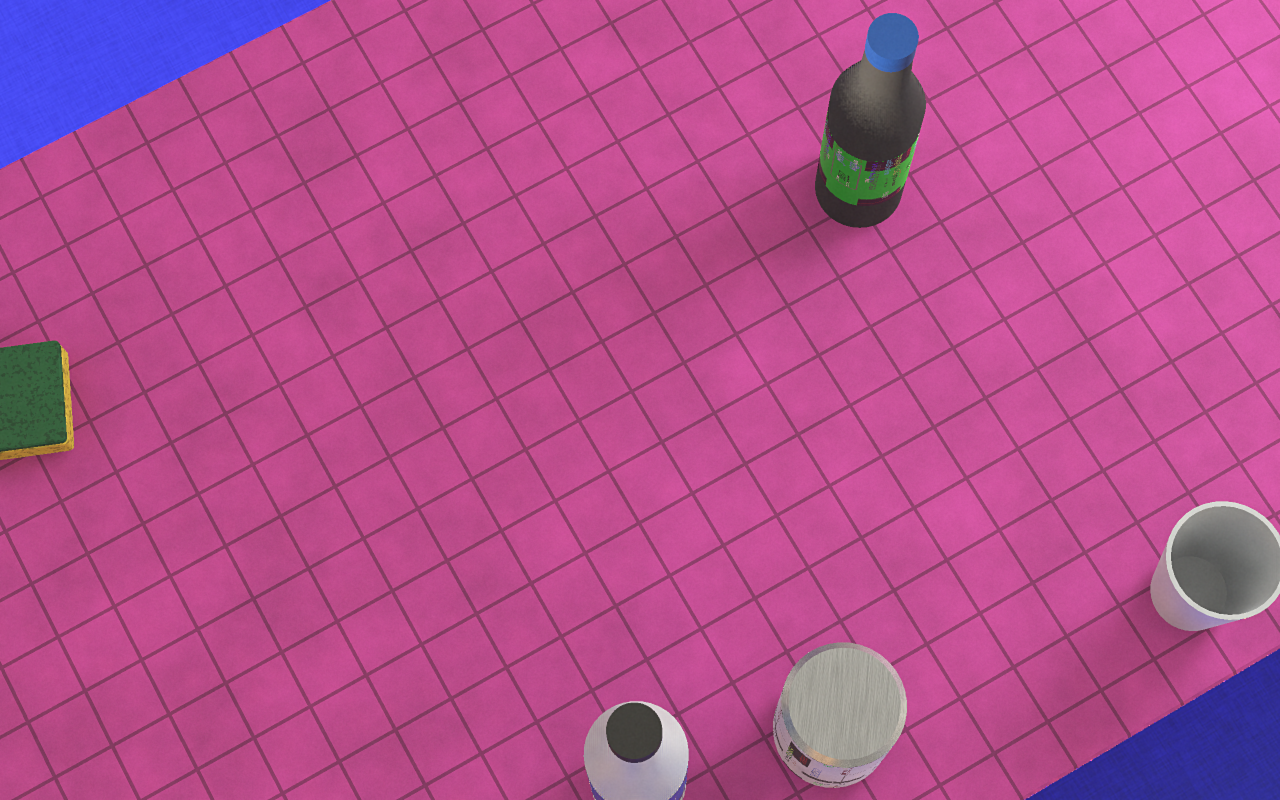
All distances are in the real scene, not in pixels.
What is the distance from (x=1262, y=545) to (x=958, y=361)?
23.5 cm

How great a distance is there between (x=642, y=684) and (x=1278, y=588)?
1.304 ft

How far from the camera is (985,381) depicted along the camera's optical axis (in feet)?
4.764

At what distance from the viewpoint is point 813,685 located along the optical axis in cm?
128.5

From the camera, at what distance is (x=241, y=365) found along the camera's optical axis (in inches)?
57.49

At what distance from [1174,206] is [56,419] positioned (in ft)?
2.498

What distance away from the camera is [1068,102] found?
4.952 ft

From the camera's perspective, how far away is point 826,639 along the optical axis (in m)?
1.403

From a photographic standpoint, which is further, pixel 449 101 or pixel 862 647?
pixel 449 101

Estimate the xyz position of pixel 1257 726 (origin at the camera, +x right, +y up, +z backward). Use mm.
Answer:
(589, -311, -2081)

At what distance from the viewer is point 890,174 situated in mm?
1400

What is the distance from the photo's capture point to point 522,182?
58.90 inches

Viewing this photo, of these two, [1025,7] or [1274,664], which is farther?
[1274,664]

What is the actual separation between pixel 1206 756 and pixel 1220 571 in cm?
72.2

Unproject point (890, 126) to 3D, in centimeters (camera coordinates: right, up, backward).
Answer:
(15.4, 16.8, -133.8)

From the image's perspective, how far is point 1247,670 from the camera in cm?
209.6

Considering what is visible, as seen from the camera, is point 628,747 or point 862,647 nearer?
point 628,747

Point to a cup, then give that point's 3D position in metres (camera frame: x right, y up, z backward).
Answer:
[1217,567], at (0.373, -0.108, -1.409)
